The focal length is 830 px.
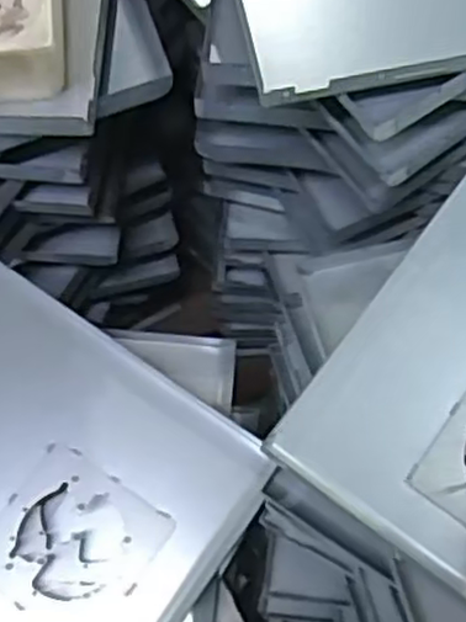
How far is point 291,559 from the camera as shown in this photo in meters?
0.73

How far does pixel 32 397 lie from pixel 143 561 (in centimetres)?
17.4

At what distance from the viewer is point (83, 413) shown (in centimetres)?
73.1

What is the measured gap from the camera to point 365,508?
1.829ft

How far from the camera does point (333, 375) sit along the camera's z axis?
58.9 cm

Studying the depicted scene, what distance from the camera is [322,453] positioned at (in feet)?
1.86

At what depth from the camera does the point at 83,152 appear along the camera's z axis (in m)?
0.74

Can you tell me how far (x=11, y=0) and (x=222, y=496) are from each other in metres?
0.45

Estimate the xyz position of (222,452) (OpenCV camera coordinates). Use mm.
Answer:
(-9, 122, 703)

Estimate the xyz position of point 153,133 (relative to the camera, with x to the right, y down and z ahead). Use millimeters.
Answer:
(-98, -218, 1044)

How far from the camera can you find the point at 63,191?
778 mm

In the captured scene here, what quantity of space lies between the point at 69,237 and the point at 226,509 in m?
0.36

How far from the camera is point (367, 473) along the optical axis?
56.8 centimetres

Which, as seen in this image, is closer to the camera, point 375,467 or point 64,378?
point 375,467

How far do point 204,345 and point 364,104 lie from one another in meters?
0.27

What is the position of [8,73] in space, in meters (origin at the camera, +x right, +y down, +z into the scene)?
(-0.171, -0.180, 0.650)

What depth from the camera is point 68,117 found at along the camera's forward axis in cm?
66.0

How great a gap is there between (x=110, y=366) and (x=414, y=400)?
27.8 centimetres

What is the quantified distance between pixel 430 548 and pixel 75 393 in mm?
341

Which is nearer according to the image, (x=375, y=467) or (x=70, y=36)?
(x=375, y=467)
